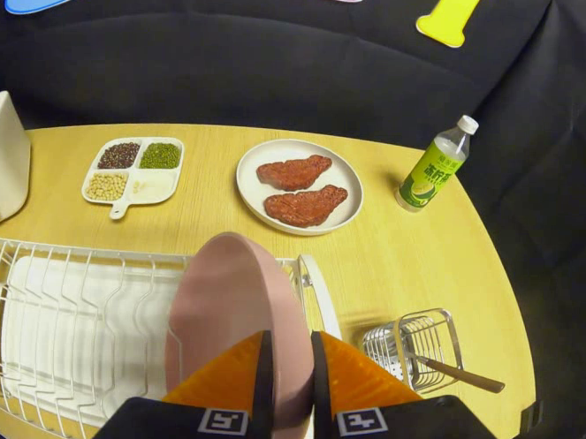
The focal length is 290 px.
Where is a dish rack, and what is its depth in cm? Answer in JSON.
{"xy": [66, 330], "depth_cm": 23.1}
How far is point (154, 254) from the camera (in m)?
0.26
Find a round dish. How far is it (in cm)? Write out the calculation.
Pixel: (278, 149)
Edges: (237, 167), (359, 207)
Apparent size = √((359 − 237)² + (207 − 167)²) = 128 px
Real size ≈ 20.2 cm
Depth = focal length × real size ÷ apparent size = 290 × 20.2 ÷ 128 = 45.8 cm
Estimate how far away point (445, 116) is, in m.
0.72
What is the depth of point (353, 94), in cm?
60.5
